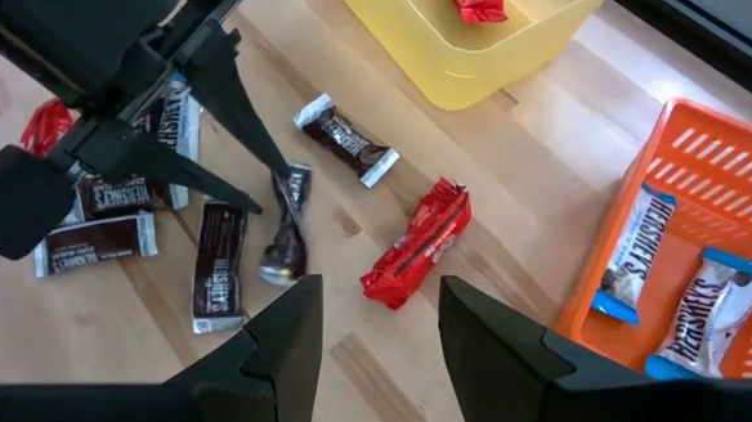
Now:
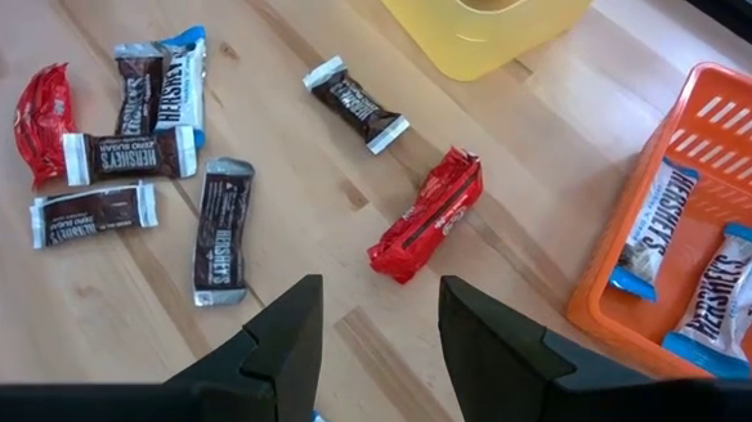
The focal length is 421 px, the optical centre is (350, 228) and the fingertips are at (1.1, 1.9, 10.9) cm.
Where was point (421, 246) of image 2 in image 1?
[412, 273]
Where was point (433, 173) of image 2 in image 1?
[423, 201]
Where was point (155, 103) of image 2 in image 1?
[154, 138]
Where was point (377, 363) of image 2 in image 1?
[371, 388]
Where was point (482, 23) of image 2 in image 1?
[469, 61]
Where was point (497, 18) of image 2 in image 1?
[483, 56]
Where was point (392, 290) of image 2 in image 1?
[384, 316]
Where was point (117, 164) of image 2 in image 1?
[111, 202]
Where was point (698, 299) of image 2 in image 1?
[678, 322]
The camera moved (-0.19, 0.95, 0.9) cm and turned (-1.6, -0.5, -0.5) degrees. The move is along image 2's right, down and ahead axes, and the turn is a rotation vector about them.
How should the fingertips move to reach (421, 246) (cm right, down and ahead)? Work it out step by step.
Same point in image 1: (412, 273)
Lens distortion: small
Corrected for the turn = (412, 273) rotated by (1.6, 0.5, 0.5) degrees = (415, 262)
Parallax in y = 262 - 246 = 16 px
Pixels from centre = 262 - 228 = 34 px
Depth = (focal length · move down - pixels from centre · move ahead) / parallax = (421 · 0.95 - 34 · 0.9) / 16 = (399.95 - 30.6) / 16 = 369.35 / 16 = 23.1 cm
Right of the camera = (x - centre x) · depth / focal length = (421 - 350) · 23.1 / 421 = 3.9 cm
Down from the camera = (y - centre y) · depth / focal length = (246 - 228) · 23.1 / 421 = 1.0 cm
Offset = (right, down, depth) - fingertips = (3.9, 1.0, 23.1) - (1.1, 1.9, 10.9) = (2.8, -0.9, 12.2) cm
Between the fingers? no
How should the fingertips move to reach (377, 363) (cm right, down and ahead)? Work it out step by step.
Same point in image 1: (371, 388)
Lens distortion: small
Corrected for the turn = (371, 388) rotated by (1.6, 0.5, 0.5) degrees = (373, 375)
Parallax in y = 375 - 363 = 12 px
Pixels from centre = 375 - 228 = 147 px
Depth = (focal length · move down - pixels from centre · move ahead) / parallax = (421 · 0.95 - 147 · 0.9) / 12 = (399.95 - 132.3) / 12 = 267.65 / 12 = 22.3 cm
Right of the camera = (x - centre x) · depth / focal length = (377 - 350) · 22.3 / 421 = 1.4 cm
Down from the camera = (y - centre y) · depth / focal length = (363 - 228) · 22.3 / 421 = 7.2 cm
Offset = (right, down, depth) - fingertips = (1.4, 7.2, 22.3) - (1.1, 1.9, 10.9) = (0.3, 5.3, 11.4) cm
Between the fingers? no
